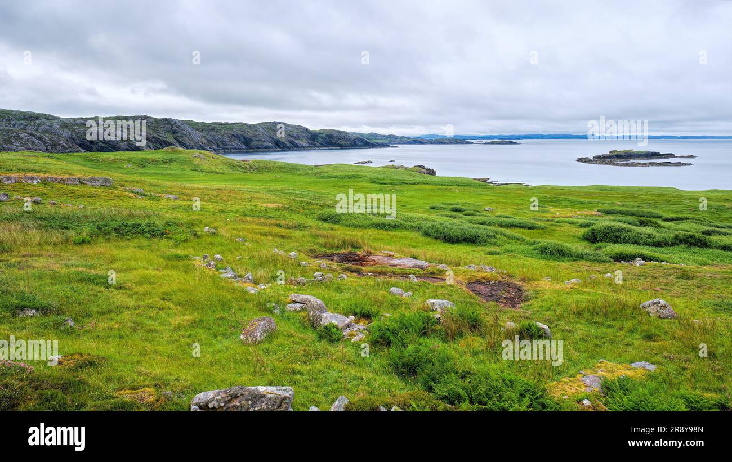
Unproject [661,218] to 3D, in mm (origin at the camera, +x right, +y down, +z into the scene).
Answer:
(37019, -1550, 44375)

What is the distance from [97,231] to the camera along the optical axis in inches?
822

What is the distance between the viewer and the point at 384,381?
28.2 feet

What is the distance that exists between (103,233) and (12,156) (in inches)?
2384

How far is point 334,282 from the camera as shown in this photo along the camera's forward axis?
16.5 meters

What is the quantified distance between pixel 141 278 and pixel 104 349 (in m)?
6.18

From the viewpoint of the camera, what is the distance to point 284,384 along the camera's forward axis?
8305 mm

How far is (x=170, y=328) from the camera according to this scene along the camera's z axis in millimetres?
10969

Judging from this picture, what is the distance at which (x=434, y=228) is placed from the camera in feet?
105

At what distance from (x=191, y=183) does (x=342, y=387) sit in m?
61.9

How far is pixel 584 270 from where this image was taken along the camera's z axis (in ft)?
69.2

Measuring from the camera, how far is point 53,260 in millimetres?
15875

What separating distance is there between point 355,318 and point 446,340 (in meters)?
3.26

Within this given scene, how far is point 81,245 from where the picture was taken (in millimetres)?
18875

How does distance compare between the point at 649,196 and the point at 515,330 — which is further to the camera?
the point at 649,196

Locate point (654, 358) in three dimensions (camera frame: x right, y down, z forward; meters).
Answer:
(8.19, 3.61, 10.07)

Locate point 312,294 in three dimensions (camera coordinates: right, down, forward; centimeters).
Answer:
(-224, 263, 1480)

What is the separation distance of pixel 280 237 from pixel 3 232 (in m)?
14.5

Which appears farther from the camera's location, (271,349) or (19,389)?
(271,349)

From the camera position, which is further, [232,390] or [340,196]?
[340,196]

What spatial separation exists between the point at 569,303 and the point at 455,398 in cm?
917

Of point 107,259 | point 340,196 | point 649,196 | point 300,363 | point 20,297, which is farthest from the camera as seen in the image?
point 649,196

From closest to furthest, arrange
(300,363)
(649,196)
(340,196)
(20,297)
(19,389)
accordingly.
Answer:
(19,389)
(300,363)
(20,297)
(340,196)
(649,196)
